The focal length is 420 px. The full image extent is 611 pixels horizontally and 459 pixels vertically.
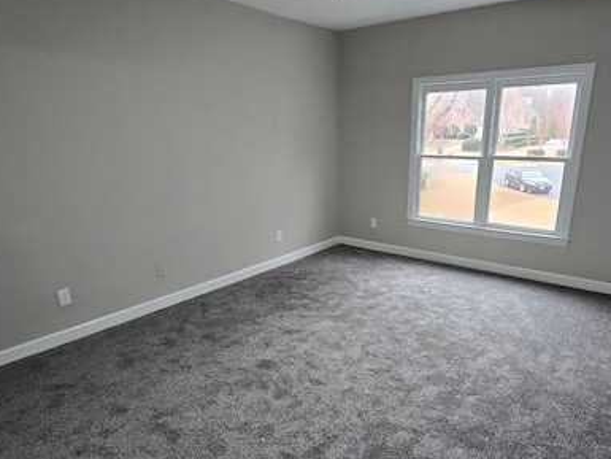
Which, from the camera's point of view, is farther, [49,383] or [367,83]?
[367,83]

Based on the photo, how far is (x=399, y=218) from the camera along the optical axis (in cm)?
505

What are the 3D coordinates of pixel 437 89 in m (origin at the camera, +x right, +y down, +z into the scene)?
(1.45, -1.50, 4.51)

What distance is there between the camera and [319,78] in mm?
4975

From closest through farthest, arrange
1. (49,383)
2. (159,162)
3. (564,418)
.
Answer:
(564,418)
(49,383)
(159,162)

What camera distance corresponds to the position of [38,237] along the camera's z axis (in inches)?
119

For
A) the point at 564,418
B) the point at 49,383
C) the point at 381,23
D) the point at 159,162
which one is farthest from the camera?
the point at 381,23

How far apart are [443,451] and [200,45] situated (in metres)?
3.57

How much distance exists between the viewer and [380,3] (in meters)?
3.91

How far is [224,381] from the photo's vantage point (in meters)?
2.60

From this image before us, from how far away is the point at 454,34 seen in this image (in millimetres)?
4221

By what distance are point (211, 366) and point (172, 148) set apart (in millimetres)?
1880

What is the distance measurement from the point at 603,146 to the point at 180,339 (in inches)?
154

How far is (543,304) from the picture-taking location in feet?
11.5

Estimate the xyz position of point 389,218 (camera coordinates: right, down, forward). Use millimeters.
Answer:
(1076, -126, 5137)

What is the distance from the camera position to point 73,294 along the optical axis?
10.6 feet

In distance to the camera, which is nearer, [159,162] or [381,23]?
[159,162]

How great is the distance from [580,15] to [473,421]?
348 cm

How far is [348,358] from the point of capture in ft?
9.17

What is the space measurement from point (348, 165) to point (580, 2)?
2.84 meters

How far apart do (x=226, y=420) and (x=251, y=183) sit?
2.63 metres

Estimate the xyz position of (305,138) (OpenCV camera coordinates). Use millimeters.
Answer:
(35, -1028, 4922)

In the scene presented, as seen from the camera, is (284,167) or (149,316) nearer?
(149,316)
